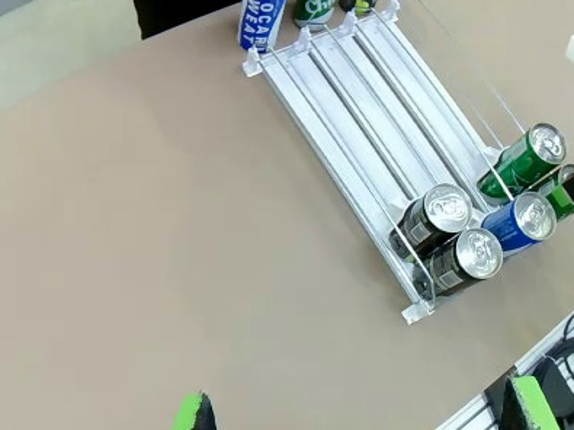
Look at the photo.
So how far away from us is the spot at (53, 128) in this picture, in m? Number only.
0.59

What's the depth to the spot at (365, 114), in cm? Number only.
65

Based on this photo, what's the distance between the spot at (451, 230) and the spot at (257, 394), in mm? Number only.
261

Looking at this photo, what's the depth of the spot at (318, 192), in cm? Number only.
62

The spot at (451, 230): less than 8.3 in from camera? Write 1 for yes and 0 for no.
0

